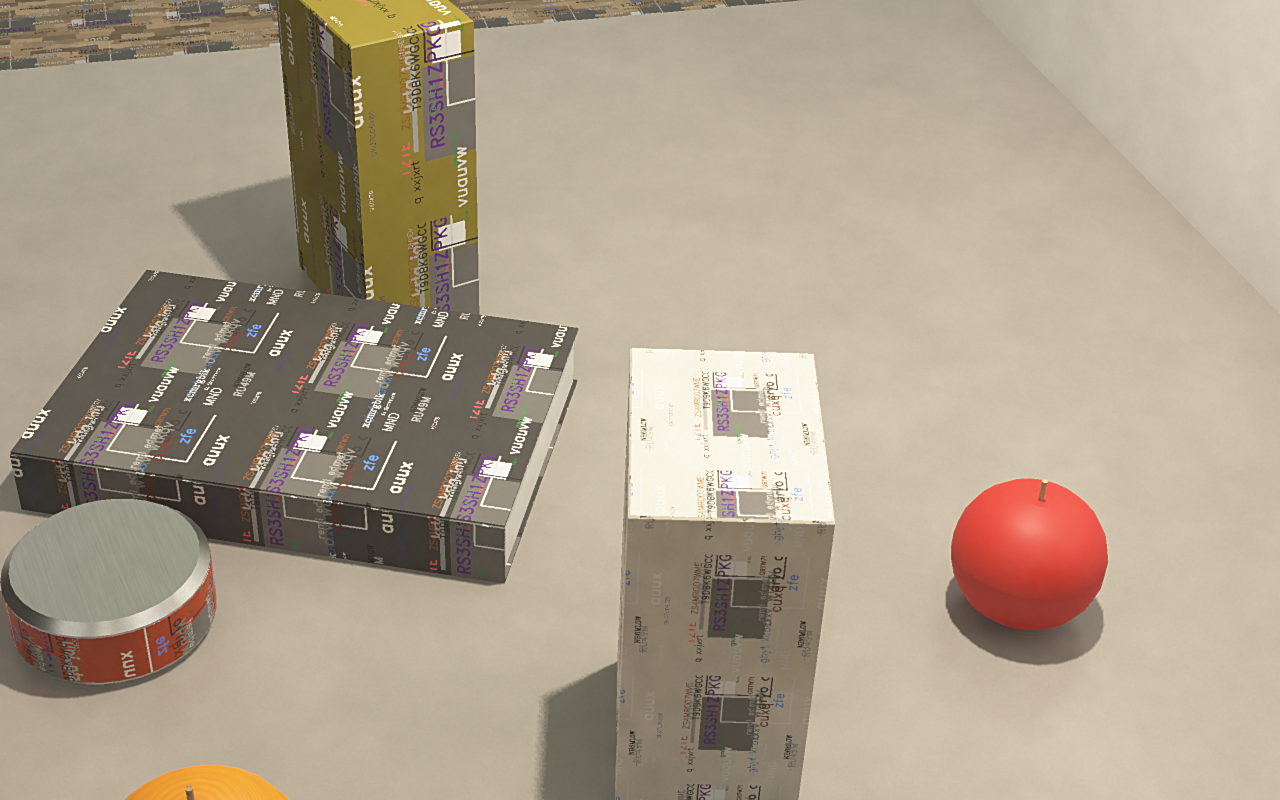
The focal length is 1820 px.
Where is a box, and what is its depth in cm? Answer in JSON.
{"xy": [720, 574], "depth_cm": 61.0}
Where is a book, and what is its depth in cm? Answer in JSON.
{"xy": [310, 422], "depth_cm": 83.9}
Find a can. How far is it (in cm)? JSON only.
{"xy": [109, 591], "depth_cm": 74.2}
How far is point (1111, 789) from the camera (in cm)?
72.3
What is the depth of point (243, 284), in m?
0.929
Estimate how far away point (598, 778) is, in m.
0.717
